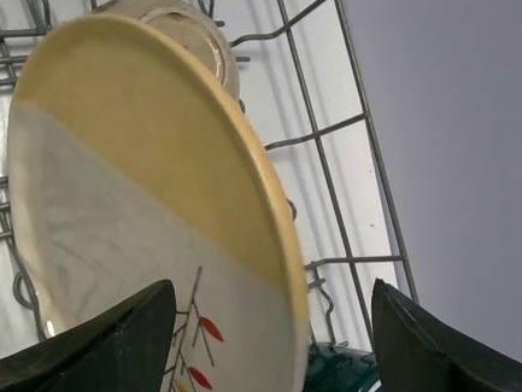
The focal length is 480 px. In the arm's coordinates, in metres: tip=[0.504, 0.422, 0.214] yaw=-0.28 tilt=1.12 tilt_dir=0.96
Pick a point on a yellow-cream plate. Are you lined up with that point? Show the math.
Yellow-cream plate: pixel (134, 249)
Where the gripper would land if lowered vertically: (210, 294)
Gap right in the picture ≈ -0.018 m
Gap up in the picture ≈ 0.021 m
Picture right, in the arm's axes = (cos(yaw), sin(yaw)) = (cos(-0.28), sin(-0.28)) = (0.961, -0.276)
Picture up, in the arm's axes = (-sin(yaw), cos(yaw)) = (0.276, 0.961)
Move = gap right · picture right + gap up · picture up = -0.018 · (0.961, -0.276) + 0.021 · (0.276, 0.961) = (-0.012, 0.025) m
Target = tip + move = (0.504, 0.422) + (-0.012, 0.025) = (0.492, 0.447) m
Distance to move = √((-0.012)² + 0.025²) = 0.028 m
Lined up (within 0.02 m)? 0.028 ≥ 0.02, so no
